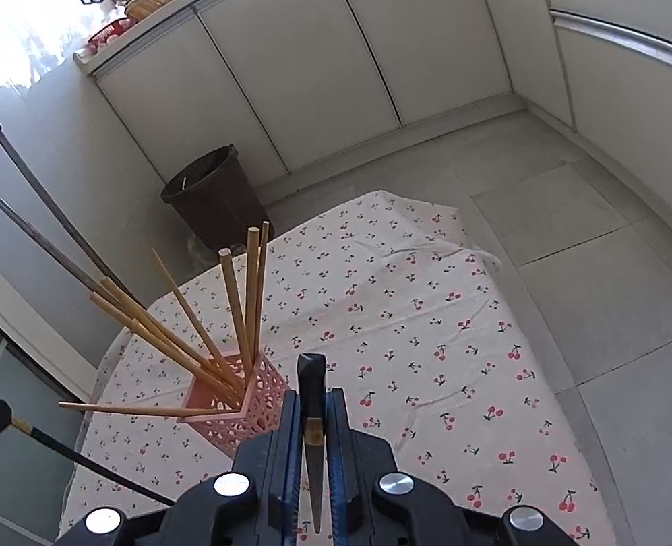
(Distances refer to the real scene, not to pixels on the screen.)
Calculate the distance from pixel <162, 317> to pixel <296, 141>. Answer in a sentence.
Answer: The actual distance between pixel <162, 317> and pixel <296, 141> is close to 0.799 meters.
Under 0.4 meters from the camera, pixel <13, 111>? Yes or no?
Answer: no
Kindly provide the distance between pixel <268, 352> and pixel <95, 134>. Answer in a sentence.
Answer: Going straight from pixel <268, 352> to pixel <95, 134> covers 0.954 meters.
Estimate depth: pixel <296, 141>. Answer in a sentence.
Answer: The camera sees pixel <296, 141> at a depth of 1.275 meters.
